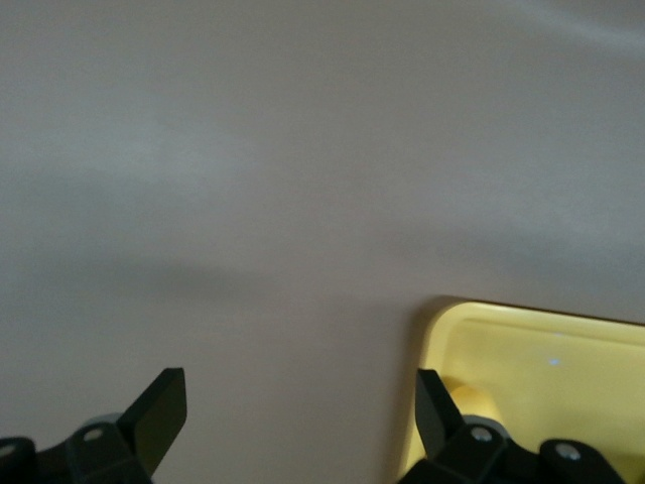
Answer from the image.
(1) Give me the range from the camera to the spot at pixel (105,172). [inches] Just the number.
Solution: 14.7
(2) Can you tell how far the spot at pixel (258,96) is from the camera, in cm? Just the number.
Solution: 35.8
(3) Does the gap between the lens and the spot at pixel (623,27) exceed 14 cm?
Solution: yes
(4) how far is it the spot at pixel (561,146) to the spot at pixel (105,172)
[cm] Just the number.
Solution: 42.6
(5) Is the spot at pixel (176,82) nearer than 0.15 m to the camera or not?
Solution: no
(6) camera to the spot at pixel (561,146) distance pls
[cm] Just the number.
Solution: 34.9
